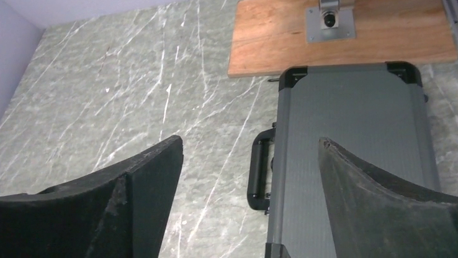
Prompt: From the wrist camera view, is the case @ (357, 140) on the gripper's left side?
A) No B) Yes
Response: A) No

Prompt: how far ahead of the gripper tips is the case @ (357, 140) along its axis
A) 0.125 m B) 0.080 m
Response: A) 0.125 m

